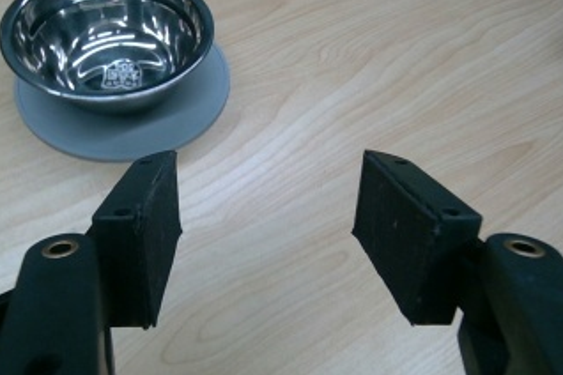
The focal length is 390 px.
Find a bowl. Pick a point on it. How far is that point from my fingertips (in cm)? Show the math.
Where the fingertips would meet: pixel (263, 178), depth: about 10.8 cm
Bowl: pixel (103, 41), depth: about 29.6 cm
Ahead = object depth - fingertip depth = 29.6 - 10.8 = 18.8 cm
Right of the fingertips: about -11.5 cm
Down from the fingertips: about -11.4 cm
Straight-line distance = sqrt(ahead^2 + right^2 + down^2) = sqrt(18.8^2 + (-11.5)^2 + (-11.4)^2) = 24.8 cm
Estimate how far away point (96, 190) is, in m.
0.25
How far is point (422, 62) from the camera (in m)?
0.34
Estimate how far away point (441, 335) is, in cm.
22.3
